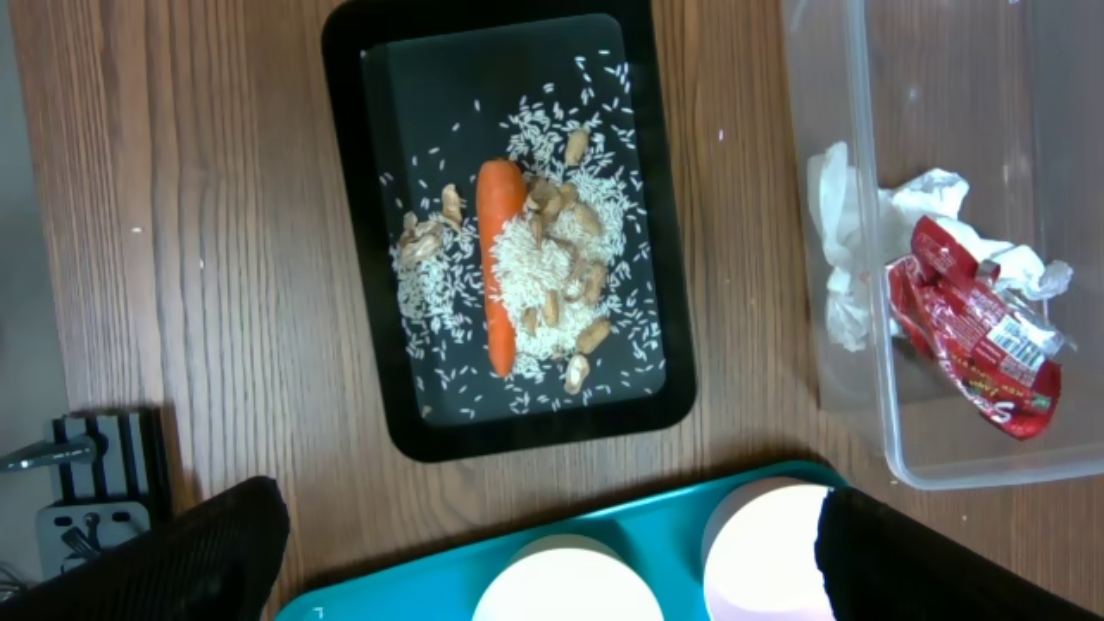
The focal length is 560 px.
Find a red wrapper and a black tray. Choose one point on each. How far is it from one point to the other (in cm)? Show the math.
Red wrapper: at (963, 328), depth ≈ 30.3 cm
Black tray: at (407, 85), depth ≈ 34.9 cm
Gap across the image ≈ 34.9 cm
Depth gap = 34.9 − 30.3 = 4.6 cm
Straight-line distance = √(gap across the image² + depth gap²) = √(34.9² + 4.6²) = 35.2 cm
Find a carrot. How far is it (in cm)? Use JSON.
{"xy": [501, 190], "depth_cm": 32.9}
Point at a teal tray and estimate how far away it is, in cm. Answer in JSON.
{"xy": [652, 526], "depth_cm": 37.9}
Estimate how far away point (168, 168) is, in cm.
35.3
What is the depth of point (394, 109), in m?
0.350
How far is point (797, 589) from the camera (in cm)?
33.7
